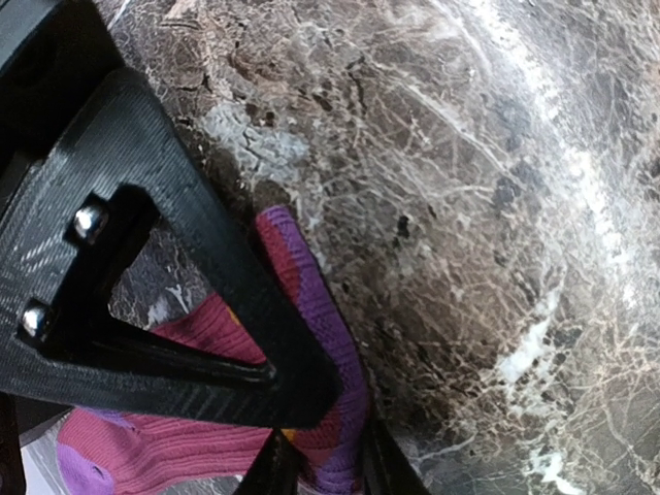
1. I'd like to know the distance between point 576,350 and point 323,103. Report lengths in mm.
91 millimetres
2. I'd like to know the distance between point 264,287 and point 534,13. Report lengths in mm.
89 millimetres
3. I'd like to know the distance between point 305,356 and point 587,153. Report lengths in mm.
79 millimetres
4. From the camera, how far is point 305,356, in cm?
7.2 centimetres
